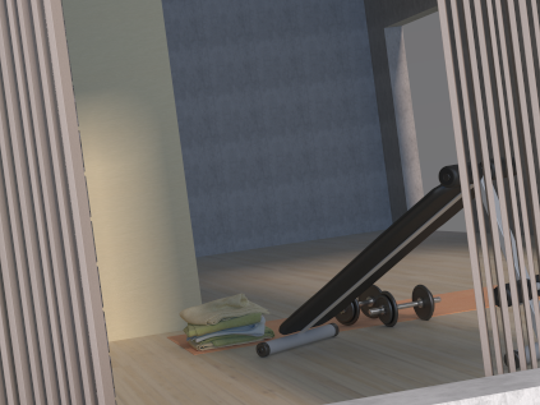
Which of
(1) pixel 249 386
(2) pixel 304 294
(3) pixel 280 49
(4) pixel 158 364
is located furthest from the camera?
(3) pixel 280 49

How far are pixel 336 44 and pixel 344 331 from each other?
6912 mm

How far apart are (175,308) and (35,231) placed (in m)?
3.69

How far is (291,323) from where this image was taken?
16.3 feet

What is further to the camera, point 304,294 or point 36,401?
point 304,294

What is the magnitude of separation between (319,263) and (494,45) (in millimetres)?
6388

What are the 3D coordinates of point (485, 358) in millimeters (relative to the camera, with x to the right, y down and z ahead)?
(522, 381, 2841)

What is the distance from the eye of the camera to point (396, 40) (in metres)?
11.7

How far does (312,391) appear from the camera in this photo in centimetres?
417

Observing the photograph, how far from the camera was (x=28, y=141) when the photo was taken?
2.54 m

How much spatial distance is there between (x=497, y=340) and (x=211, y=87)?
902 centimetres

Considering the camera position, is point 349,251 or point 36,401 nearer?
point 36,401

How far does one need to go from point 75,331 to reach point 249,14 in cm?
947

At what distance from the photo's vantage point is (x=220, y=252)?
1168 centimetres

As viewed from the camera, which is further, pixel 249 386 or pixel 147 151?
pixel 147 151

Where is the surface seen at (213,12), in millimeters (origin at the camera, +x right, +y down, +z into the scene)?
(-582, -1957, 11675)

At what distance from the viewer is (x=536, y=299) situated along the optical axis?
287cm

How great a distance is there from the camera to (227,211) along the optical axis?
11.7 meters

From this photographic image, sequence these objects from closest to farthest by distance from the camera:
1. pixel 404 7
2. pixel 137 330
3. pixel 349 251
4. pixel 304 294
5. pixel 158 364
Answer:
pixel 158 364, pixel 137 330, pixel 304 294, pixel 349 251, pixel 404 7

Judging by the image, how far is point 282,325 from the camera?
501 centimetres

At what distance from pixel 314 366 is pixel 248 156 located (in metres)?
7.19

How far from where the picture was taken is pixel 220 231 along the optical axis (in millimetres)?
11680

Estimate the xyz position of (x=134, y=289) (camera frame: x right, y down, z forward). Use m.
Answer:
(-0.74, 0.48, 6.16)
